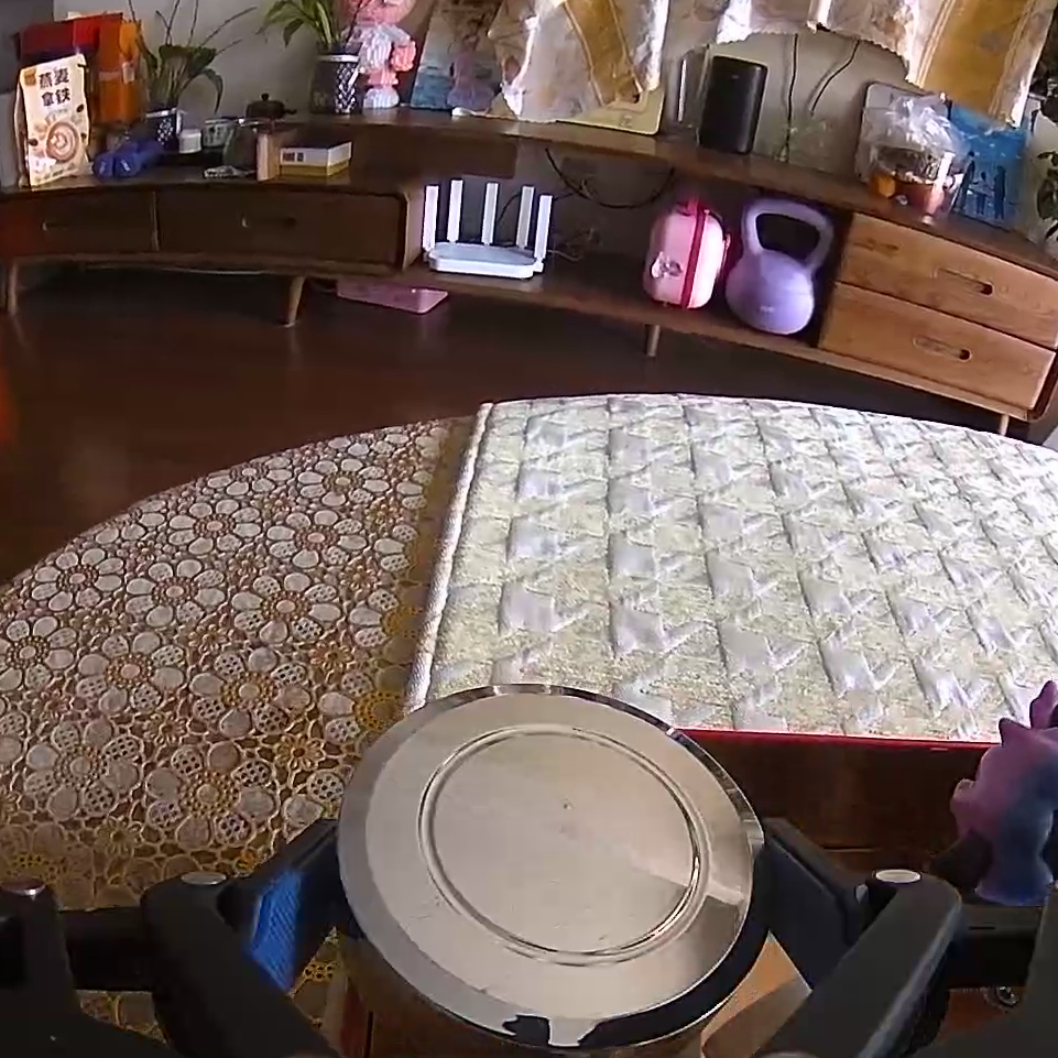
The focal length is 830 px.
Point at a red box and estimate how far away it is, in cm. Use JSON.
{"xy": [835, 745], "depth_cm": 20.3}
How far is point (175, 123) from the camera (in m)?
1.558
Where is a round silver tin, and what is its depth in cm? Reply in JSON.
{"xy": [547, 871], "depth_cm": 12.2}
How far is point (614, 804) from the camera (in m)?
0.133
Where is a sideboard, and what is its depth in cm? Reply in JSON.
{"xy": [945, 270], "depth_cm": 133.9}
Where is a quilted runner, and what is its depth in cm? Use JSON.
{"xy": [781, 562], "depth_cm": 36.7}
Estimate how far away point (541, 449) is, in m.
0.410
